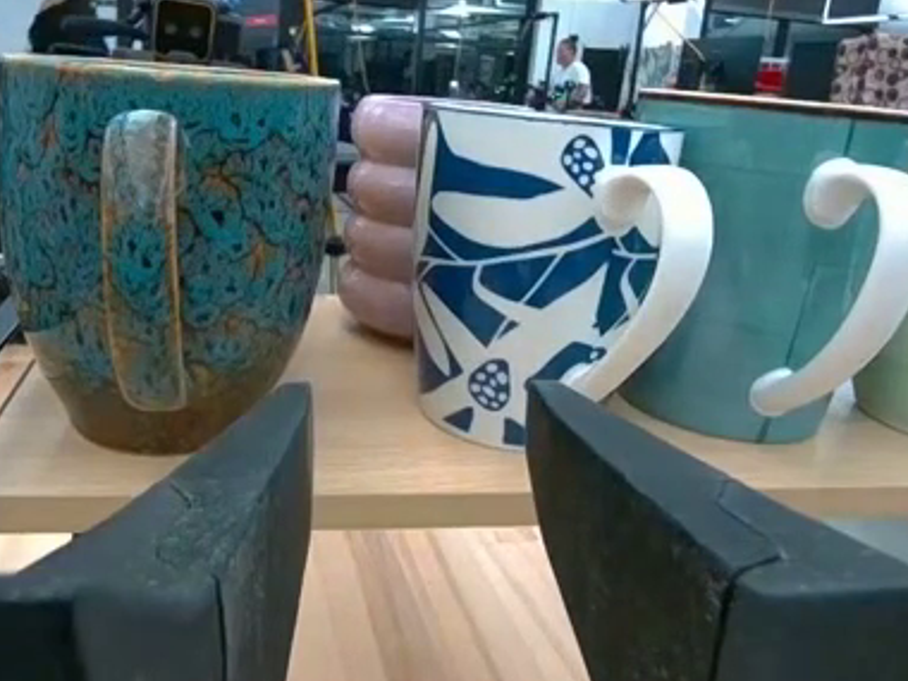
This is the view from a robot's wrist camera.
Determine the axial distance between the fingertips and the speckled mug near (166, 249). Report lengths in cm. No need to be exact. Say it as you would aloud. Eight centimetres.
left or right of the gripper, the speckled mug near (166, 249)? Left.
